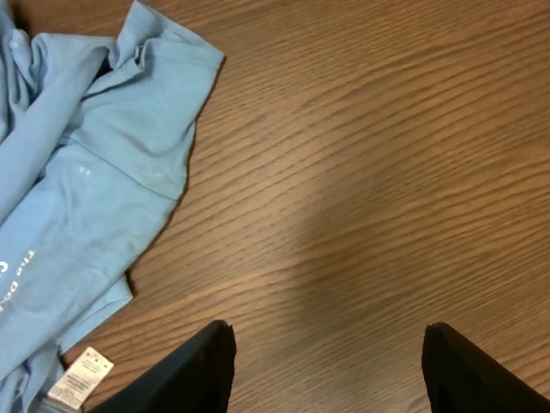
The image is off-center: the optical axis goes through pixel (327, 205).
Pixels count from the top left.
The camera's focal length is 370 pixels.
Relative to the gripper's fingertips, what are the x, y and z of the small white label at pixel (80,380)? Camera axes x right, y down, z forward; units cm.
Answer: [-20.8, 11.3, 21.6]
